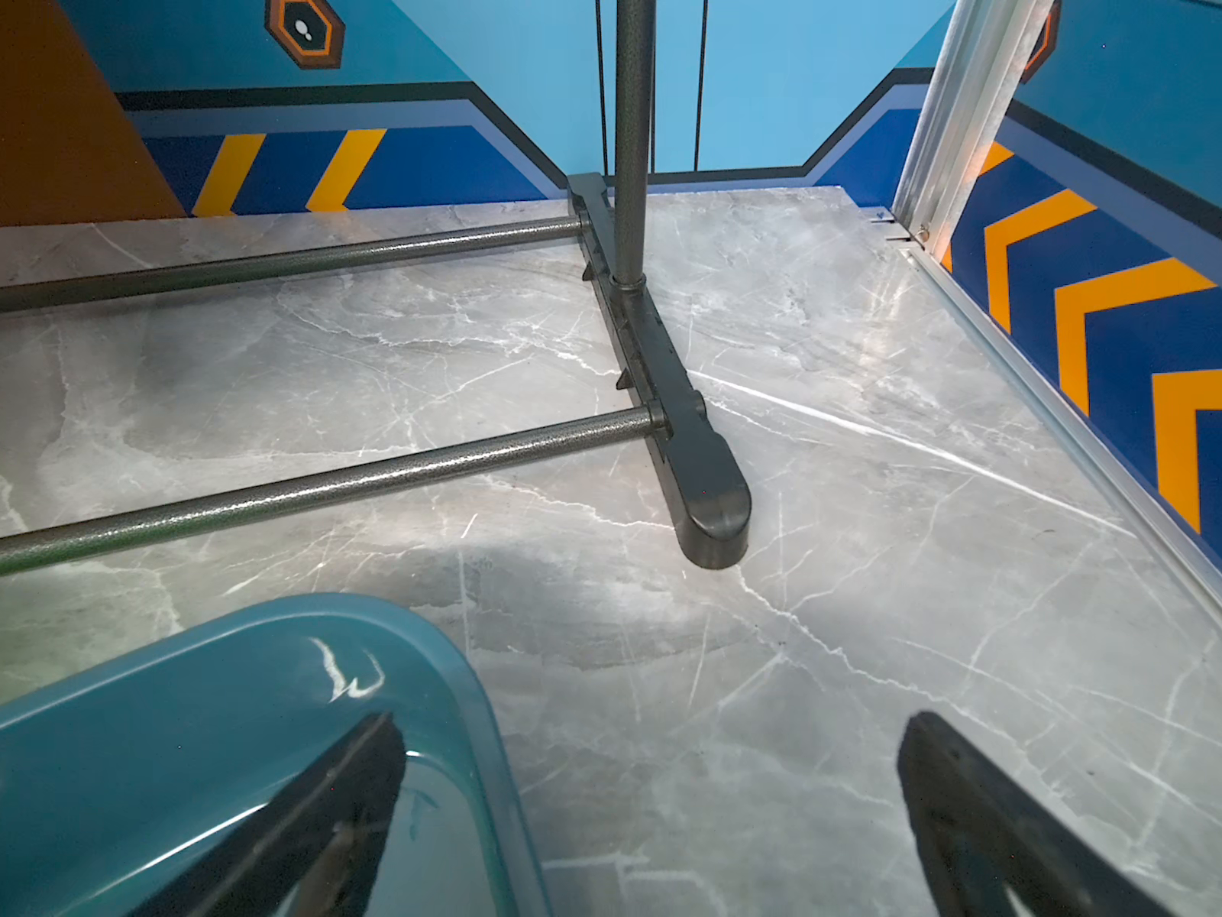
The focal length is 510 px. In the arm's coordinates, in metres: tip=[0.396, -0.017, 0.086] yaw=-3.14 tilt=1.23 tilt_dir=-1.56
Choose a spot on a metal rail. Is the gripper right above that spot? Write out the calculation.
Metal rail: pixel (143, 278)
Spot straight below the gripper: (652, 826)
Offset right in the picture ≈ -0.321 m
Offset up in the picture ≈ 0.259 m
Picture right, in the arm's axes = (cos(yaw), sin(yaw)) = (cos(-3.14), sin(-3.14)) = (-1.000, -0.002)
Picture up, in the arm's axes = (-sin(yaw), cos(yaw)) = (0.002, -1.000)
Move = offset right · picture right + offset up · picture up = -0.321 · (-1.000, -0.002) + 0.259 · (0.002, -1.000) = (0.322, -0.258) m
New position = tip + move = (0.396, -0.017) + (0.322, -0.258) = (0.718, -0.275) m
Distance to move = √(0.322² + (-0.258)²) = 0.413 m
Lined up (within 0.02 m)? 0.413 ≥ 0.02, so no
